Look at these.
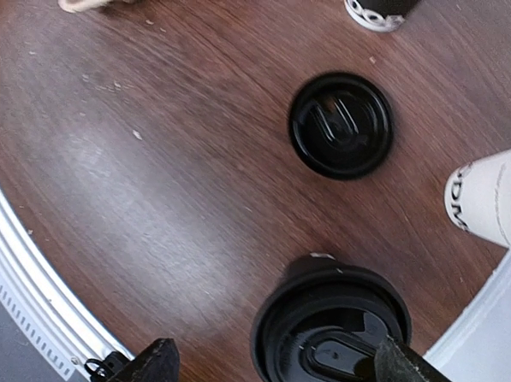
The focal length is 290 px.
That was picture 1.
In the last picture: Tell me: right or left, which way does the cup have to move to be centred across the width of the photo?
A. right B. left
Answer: B.
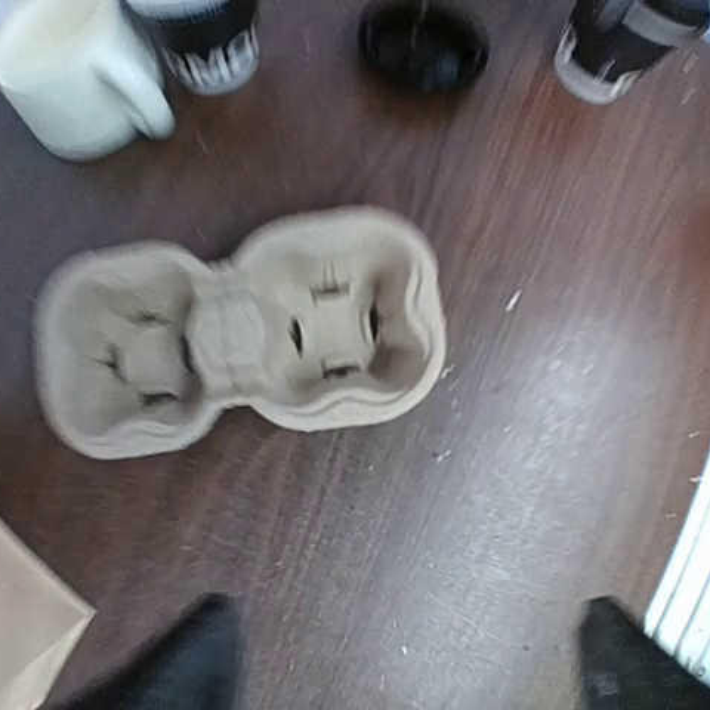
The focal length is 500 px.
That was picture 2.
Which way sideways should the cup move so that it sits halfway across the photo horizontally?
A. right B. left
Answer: A.
